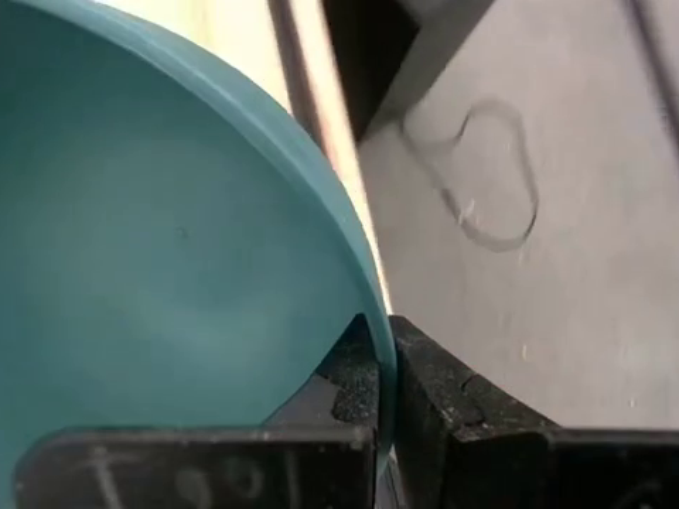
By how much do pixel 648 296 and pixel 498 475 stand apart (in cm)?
155.6

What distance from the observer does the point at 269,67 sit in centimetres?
31.6

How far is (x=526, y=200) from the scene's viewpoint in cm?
131.7

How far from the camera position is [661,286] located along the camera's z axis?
4.389ft

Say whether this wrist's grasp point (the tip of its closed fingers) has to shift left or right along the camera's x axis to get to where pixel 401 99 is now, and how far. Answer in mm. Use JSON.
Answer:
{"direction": "right", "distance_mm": 134}

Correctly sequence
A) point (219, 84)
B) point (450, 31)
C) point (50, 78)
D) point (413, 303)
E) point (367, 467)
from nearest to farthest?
point (367, 467), point (219, 84), point (50, 78), point (450, 31), point (413, 303)

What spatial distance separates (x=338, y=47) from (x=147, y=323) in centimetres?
91.6

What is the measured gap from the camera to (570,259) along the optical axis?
1.310 meters

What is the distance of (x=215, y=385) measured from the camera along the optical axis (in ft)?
0.481

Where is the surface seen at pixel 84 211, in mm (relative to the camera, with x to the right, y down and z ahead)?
(-75, -13, 135)

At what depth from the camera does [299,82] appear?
1.073 feet

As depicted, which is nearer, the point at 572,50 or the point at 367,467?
the point at 367,467

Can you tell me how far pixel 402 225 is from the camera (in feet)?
4.121

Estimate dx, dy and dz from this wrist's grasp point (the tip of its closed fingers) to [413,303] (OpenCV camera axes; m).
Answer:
(0.187, 0.111, 1.120)

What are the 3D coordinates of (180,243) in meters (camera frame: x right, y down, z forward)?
(-0.048, -0.003, 0.138)

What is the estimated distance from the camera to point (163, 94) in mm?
111

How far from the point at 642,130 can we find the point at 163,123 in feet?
5.412

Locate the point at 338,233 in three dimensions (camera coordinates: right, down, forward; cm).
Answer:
(0.0, -0.4, 8.0)

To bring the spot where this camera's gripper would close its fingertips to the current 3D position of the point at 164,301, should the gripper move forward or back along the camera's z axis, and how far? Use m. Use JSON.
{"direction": "forward", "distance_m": 0.038}

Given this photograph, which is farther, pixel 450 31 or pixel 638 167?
pixel 638 167

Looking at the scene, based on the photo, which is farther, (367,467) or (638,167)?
(638,167)

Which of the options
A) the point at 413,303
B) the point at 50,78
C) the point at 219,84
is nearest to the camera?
the point at 219,84

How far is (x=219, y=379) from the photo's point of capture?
14.6 cm

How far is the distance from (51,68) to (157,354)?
0.088 metres

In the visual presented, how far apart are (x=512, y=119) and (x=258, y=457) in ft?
4.818

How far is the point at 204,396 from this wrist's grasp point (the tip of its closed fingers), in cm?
7.0

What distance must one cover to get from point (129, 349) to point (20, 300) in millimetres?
36
